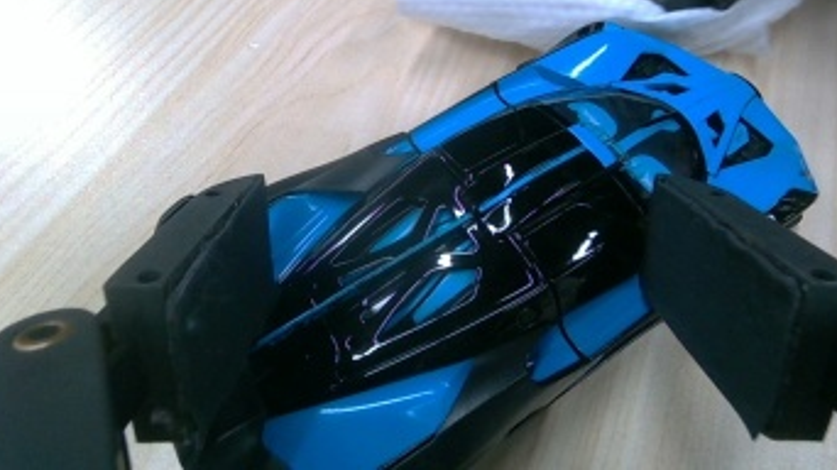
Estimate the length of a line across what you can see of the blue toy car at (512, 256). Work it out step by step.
Physical size ~ 5.8 cm
Endpoints: (441, 114), (574, 381)
Apparent size = sqrt((574 - 441)**2 + (381 - 114)**2) = 298 px
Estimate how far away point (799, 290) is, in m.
0.058
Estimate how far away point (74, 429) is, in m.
0.045
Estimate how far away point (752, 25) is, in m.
0.158
